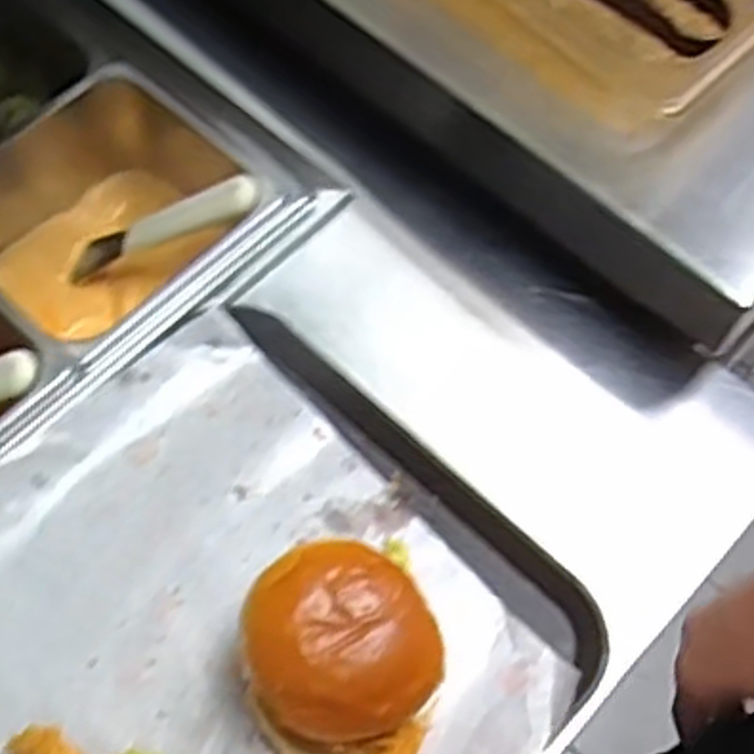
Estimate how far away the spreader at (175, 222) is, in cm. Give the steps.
Edge pixels: (71, 272), (257, 188)
Real span ≈ 12.5 cm
Span in the image = √((257 - 71)² + (272 - 188)²) = 204 px
Focal length ≈ 1070 px
Distance from the camera = focal length · real span / span in the image = 1070 · 12.5 / 204 = 65.6 cm
